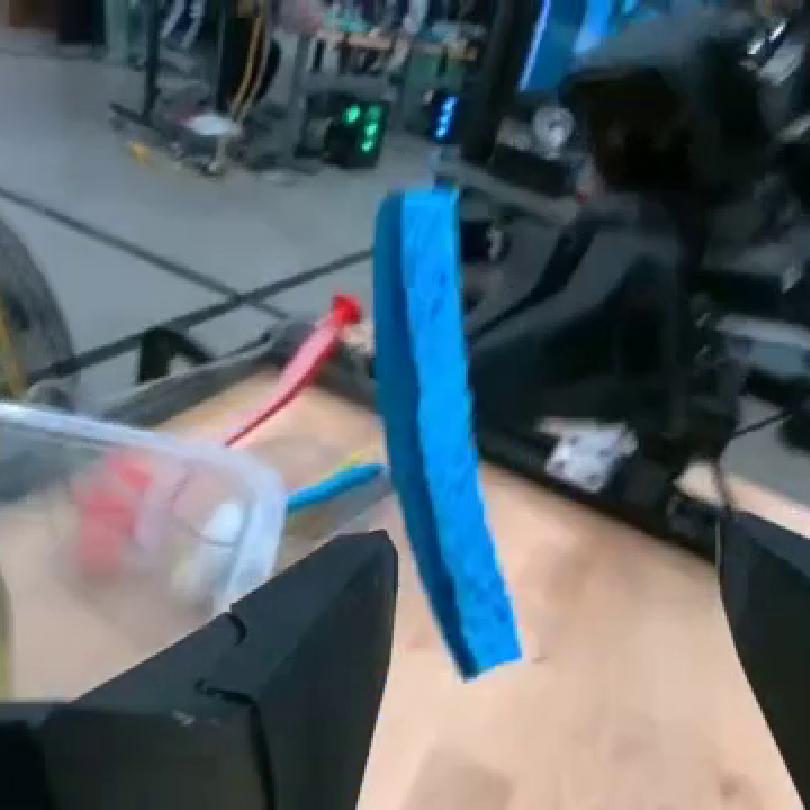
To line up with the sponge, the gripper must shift left.
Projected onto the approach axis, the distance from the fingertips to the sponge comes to 1.7 inches.
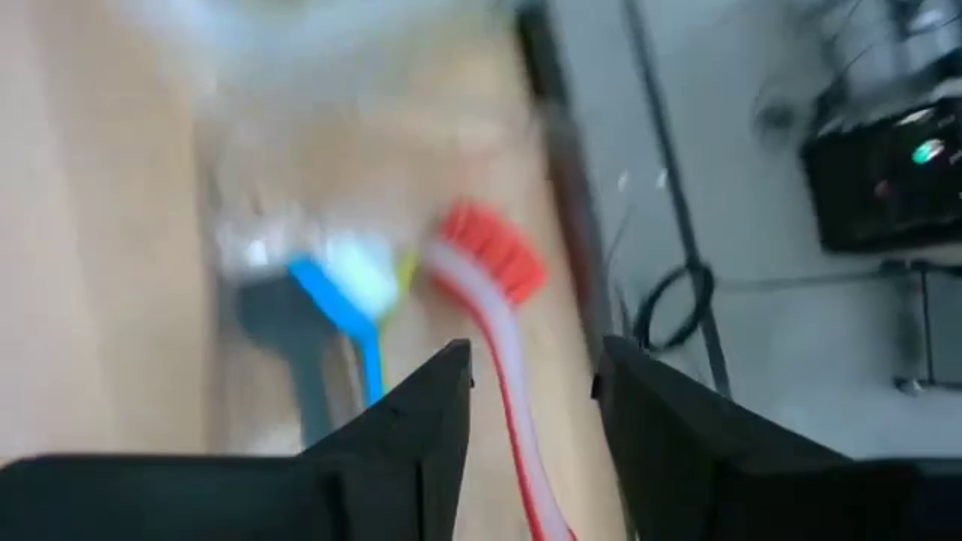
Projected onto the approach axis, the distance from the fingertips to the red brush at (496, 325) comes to 4.8 inches.
